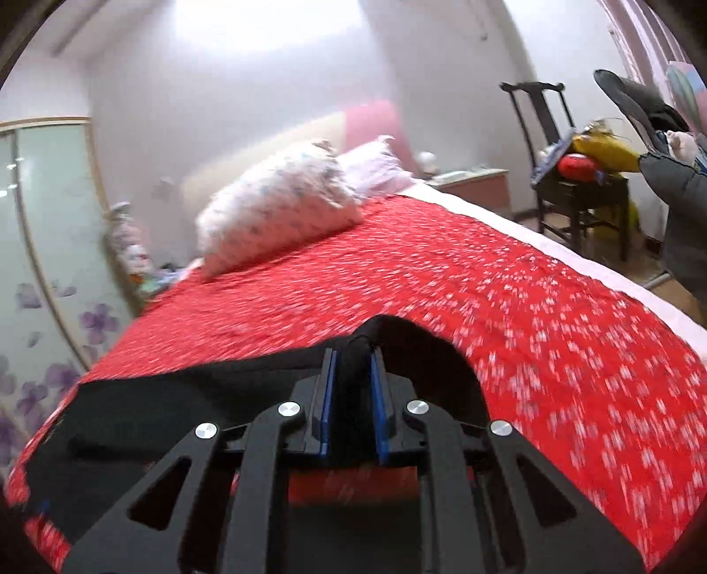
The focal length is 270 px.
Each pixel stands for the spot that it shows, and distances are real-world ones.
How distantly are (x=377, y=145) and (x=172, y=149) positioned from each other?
1485 millimetres

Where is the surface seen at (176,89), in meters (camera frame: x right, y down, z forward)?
(-1.329, -1.491, 1.302)

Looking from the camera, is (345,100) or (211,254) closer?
(211,254)

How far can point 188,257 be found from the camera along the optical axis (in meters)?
1.792

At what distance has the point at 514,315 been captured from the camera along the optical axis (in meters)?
0.305

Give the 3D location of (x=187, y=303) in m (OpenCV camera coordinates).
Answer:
(-0.622, 0.056, 0.889)

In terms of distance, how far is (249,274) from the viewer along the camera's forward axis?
901 millimetres

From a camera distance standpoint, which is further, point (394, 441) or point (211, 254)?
point (211, 254)

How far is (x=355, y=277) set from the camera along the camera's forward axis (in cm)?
58.5

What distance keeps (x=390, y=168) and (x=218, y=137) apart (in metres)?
1.196

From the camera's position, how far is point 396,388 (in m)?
0.093

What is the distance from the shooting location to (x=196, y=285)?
106.9 centimetres

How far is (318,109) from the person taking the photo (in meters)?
1.456

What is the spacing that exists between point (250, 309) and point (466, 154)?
1642mm

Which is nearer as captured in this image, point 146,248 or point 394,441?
point 394,441

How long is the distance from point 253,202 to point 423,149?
116.2 centimetres

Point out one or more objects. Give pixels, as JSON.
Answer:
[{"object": "pants", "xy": [380, 336]}]

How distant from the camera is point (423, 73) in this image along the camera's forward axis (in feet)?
4.418
